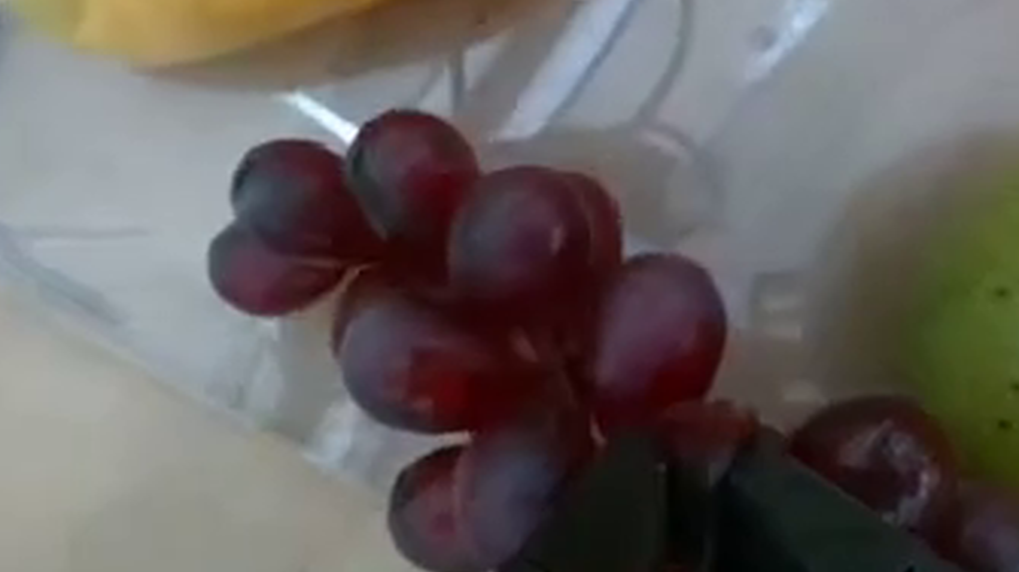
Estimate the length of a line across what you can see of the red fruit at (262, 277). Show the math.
True size ≈ 1.7 cm
Edge pixels: (208, 256), (318, 299)
Apparent size = √((318 - 208)² + (299 - 256)²) = 118 px
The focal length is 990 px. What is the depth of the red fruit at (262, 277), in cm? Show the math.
Depth = focal length × true size / apparent size = 990 × 1.7 / 118 = 14.3 cm
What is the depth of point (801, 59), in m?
0.169
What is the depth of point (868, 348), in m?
0.174
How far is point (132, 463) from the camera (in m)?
0.170
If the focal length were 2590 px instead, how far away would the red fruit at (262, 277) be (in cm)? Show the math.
Depth = focal length × true size / apparent size = 2590 × 1.7 / 118 = 37.3 cm
